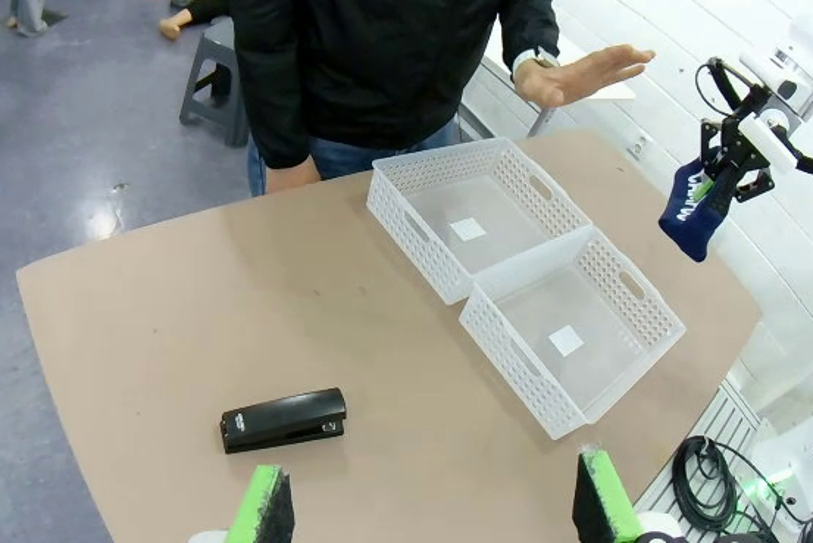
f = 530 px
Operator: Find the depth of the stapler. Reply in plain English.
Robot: I'd estimate 46.4 centimetres.
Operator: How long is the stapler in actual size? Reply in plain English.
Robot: 11.7 centimetres or so.
